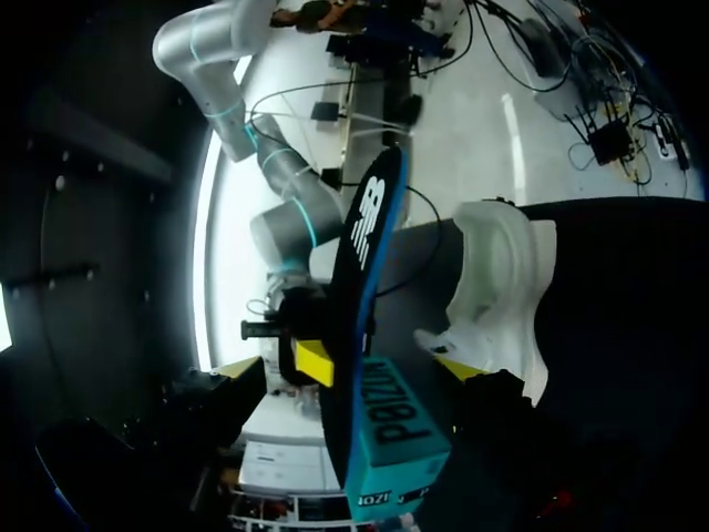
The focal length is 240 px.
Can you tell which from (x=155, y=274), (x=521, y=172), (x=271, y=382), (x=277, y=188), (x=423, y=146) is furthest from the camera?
(x=271, y=382)

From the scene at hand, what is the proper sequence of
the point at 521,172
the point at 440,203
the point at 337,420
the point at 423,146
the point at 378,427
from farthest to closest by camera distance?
the point at 423,146 → the point at 440,203 → the point at 521,172 → the point at 378,427 → the point at 337,420

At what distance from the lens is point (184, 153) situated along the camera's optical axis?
224.1cm

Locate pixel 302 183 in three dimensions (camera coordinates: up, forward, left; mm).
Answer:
(165, 409, 91)

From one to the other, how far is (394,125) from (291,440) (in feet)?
15.013

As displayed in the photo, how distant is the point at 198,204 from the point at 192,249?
56.1 centimetres

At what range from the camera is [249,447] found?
2460mm

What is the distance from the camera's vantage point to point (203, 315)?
261.7cm

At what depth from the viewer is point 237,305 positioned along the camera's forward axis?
2.995 metres

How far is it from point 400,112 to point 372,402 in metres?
2.976

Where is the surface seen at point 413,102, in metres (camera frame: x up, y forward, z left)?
(1.949, 2.109, -0.711)

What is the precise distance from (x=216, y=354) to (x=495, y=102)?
173.66 inches

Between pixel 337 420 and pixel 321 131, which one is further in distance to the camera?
pixel 321 131

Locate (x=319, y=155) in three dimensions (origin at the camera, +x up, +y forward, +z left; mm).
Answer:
(1569, 2864, 435)

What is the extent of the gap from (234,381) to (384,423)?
412 mm

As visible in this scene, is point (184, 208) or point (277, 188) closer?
point (277, 188)

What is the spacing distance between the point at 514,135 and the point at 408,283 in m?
1.182

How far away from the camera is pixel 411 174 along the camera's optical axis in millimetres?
2415

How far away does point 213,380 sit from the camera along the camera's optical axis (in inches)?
2.74

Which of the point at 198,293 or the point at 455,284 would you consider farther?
the point at 198,293

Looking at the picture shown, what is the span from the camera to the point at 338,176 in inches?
104.57

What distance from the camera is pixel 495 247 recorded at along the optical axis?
0.700 ft

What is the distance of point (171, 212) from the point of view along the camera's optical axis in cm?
231.7
